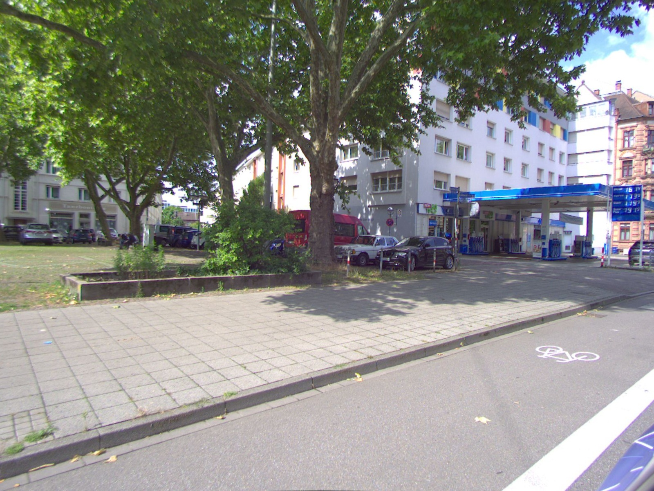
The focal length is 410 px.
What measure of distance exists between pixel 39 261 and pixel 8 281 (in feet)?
17.8

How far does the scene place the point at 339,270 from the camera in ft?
45.7

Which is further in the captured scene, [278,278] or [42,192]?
[42,192]

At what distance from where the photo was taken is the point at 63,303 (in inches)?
273

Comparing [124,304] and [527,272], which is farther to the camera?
[527,272]

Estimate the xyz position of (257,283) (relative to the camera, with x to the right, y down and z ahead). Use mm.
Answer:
(-1659, 874, 9683)

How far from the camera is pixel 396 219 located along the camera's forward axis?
32.8 m

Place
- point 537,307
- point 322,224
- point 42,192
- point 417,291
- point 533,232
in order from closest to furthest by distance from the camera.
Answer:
point 537,307
point 417,291
point 322,224
point 533,232
point 42,192

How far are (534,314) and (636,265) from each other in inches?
853

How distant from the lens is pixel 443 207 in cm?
3332

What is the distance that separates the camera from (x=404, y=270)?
14.9 m

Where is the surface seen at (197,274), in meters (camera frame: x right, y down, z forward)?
(-3.27, 0.70, 10.24)

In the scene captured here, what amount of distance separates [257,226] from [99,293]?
12.2 feet

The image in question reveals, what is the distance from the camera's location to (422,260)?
16.7 m

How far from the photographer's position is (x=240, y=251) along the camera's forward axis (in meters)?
10.2

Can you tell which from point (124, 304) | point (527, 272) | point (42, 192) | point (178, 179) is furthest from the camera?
point (42, 192)

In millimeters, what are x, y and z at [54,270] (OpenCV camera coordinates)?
(-7605, 670, 11218)

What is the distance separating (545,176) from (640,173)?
11182 mm

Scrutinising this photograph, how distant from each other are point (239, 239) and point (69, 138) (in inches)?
652

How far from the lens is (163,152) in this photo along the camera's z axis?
36.3 m

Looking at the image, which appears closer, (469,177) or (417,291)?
(417,291)

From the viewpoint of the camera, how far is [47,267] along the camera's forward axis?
1189 cm

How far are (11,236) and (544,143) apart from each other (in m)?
54.6
